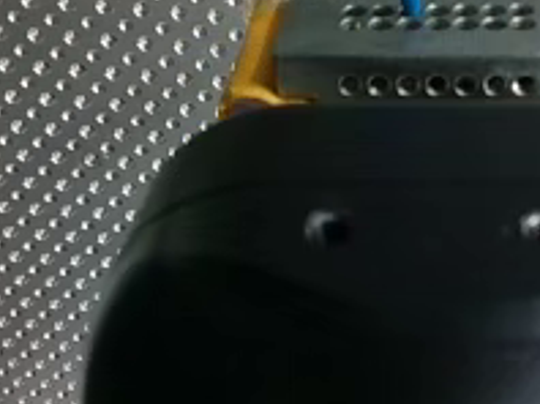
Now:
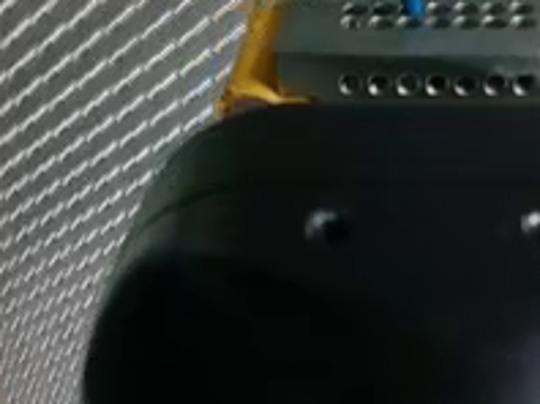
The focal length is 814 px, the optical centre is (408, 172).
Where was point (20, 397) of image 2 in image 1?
out of view
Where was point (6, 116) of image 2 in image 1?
out of view
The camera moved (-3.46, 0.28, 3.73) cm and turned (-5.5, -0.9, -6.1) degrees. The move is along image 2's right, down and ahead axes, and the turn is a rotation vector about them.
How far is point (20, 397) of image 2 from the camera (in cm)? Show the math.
Same point in image 1: out of view, so can't triangulate
Depth by eye ≈ 69.3 cm
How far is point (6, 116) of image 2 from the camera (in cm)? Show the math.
Same point in image 1: out of view, so can't triangulate
Depth by eye ≈ 50.8 cm
